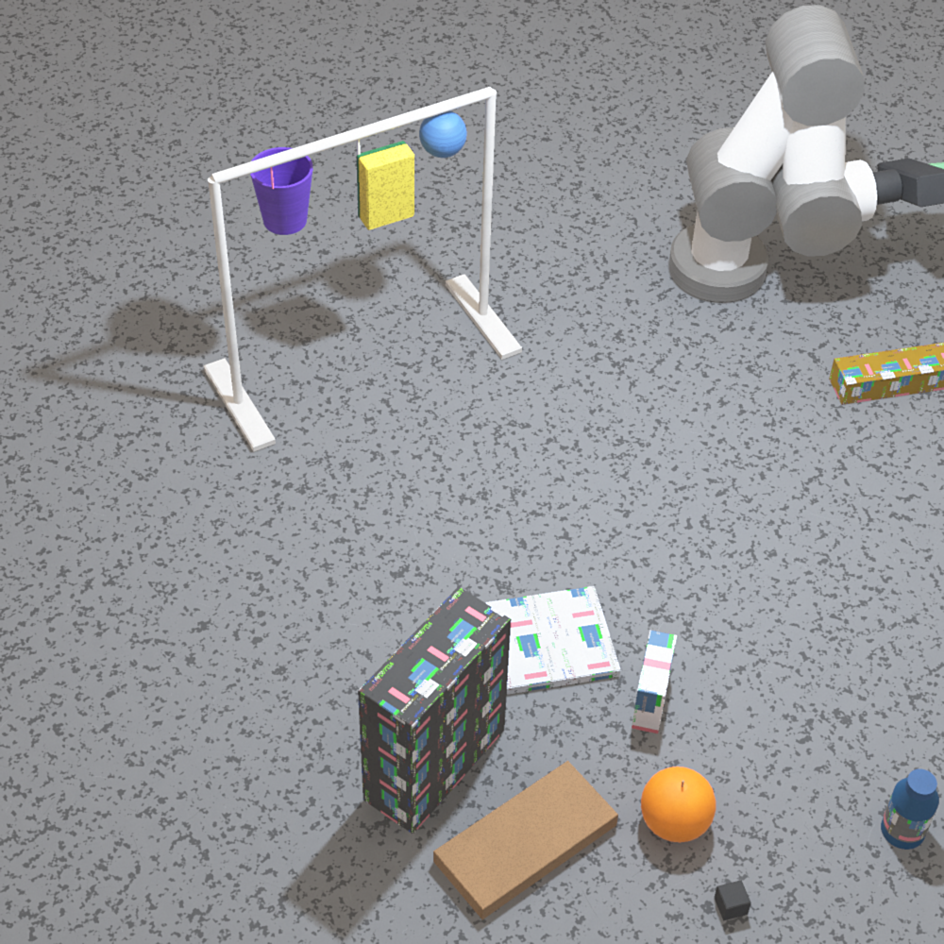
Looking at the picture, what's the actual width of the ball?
~0.06 meters

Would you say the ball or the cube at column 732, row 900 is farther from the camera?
the ball

